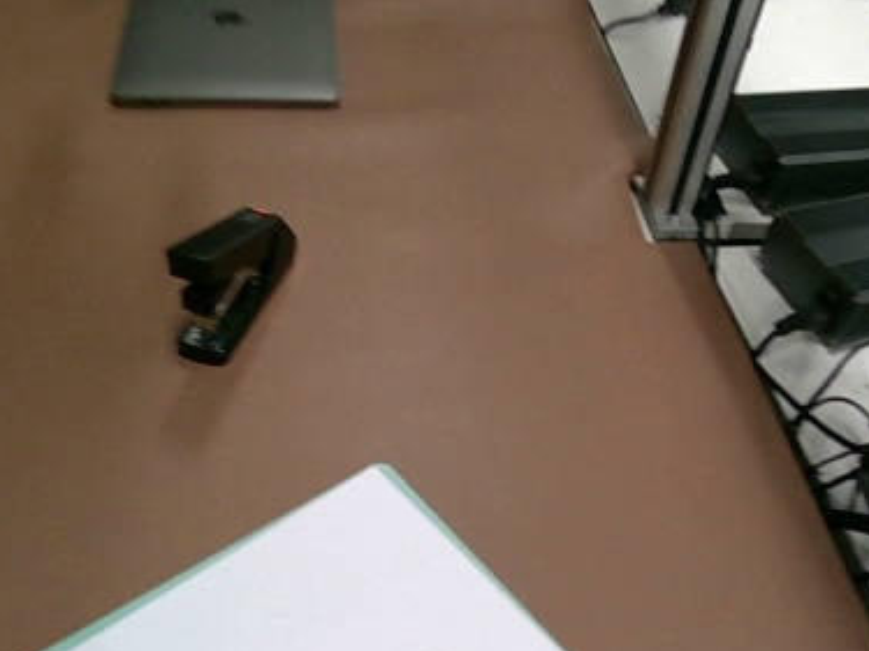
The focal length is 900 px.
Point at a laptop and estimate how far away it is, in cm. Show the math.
Location: (228, 31)
Opposite edges: (126, 30), (334, 30)
Apparent size = 334 − 126 = 208 px
Real size ≈ 21.0 cm
Distance from the camera = focal length × real size / apparent size = 900 × 21.0 / 208 = 90.9 cm
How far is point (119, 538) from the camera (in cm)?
53.8
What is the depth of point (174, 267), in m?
0.583
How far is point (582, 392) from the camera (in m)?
0.659
